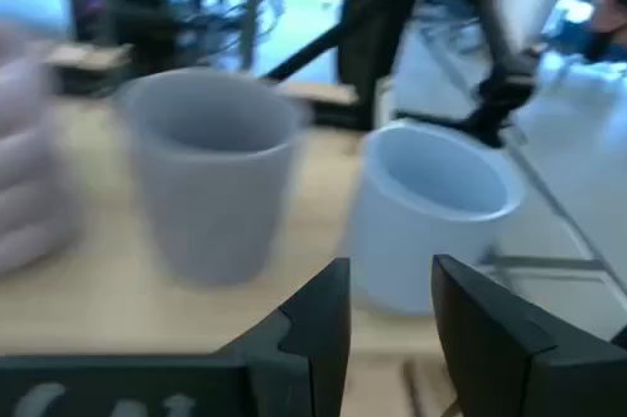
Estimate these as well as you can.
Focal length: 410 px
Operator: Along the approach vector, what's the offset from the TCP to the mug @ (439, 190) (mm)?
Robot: ~150 mm.
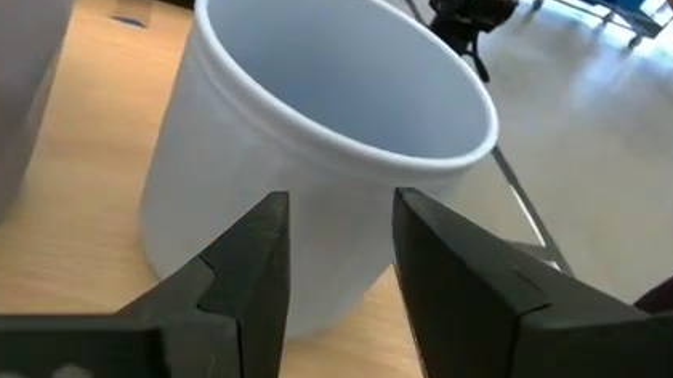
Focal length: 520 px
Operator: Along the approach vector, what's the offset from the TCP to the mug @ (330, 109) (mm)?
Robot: ~85 mm.
